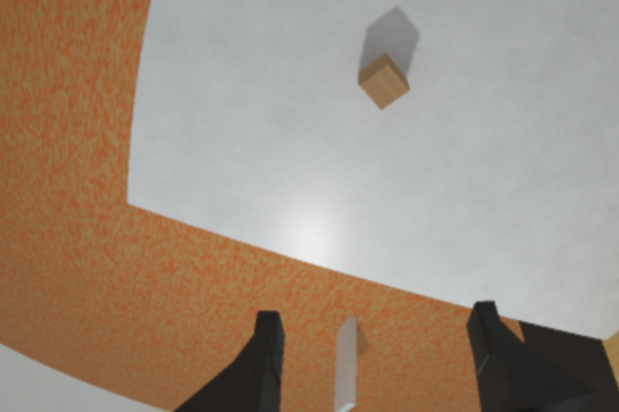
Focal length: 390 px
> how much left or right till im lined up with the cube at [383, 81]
Probably 32 mm to the right.
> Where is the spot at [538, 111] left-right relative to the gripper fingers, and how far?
Best guess: 234 mm to the right.
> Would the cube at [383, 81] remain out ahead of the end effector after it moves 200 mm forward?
yes
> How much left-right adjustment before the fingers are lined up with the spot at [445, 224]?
Should be 139 mm to the right.
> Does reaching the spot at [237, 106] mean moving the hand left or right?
It's left for the spot at [237, 106].
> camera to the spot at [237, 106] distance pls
That's 438 mm.
